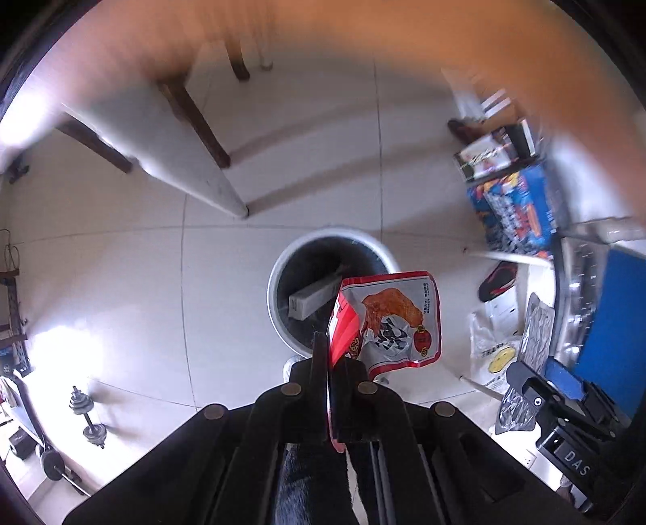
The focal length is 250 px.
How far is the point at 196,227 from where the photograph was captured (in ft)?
2.199

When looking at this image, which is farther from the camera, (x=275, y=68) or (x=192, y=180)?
(x=275, y=68)

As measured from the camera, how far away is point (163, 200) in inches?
25.59

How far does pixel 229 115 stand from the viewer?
0.658 m

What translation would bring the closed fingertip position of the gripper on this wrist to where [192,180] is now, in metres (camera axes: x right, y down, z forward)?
(-0.182, -0.163, 0.158)

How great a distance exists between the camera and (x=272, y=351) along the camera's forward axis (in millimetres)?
717

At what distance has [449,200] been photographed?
76.4 cm

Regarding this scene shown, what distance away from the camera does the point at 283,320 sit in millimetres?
461

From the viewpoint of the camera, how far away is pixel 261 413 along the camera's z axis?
0.068m

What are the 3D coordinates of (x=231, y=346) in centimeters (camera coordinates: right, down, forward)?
(-28.8, 22.2, 70.1)

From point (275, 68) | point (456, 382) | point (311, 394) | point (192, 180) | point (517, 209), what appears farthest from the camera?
point (456, 382)

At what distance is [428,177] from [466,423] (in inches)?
33.21

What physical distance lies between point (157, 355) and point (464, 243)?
3.730ft

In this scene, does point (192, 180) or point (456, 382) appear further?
point (456, 382)

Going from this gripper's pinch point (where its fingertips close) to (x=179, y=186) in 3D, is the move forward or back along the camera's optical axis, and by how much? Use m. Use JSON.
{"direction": "forward", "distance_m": 0.157}

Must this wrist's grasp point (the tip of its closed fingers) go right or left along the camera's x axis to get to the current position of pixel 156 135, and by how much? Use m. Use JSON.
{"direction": "left", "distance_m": 0.165}

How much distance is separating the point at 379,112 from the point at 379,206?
1.172ft

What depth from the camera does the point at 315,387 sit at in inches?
3.37

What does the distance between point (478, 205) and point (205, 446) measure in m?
0.957

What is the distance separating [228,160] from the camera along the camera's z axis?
2.162 feet

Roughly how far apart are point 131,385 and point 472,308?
1315 millimetres

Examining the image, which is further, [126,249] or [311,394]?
[126,249]

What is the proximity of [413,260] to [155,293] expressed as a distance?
837 millimetres

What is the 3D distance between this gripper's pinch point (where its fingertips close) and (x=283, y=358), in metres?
0.646

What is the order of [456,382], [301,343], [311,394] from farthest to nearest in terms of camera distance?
1. [456,382]
2. [301,343]
3. [311,394]

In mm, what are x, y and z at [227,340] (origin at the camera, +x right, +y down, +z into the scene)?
(-300, 203, 699)

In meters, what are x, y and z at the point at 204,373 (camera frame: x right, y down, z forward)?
(-0.391, 0.323, 0.693)
